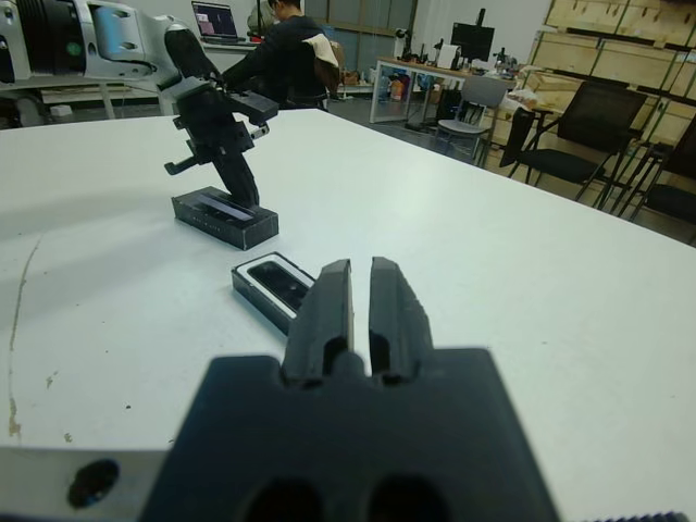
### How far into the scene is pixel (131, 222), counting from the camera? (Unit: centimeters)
Its depth is about 36.4 cm.

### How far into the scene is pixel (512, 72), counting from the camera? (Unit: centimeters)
Its depth is about 345.7 cm.

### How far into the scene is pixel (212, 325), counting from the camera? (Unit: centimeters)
Its depth is about 25.8 cm.

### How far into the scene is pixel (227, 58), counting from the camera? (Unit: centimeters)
Its depth is about 287.8 cm.

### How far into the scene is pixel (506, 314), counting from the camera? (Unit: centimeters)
Its depth is about 31.3 cm.

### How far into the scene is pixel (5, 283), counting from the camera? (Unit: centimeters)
Its depth is about 26.5 cm.

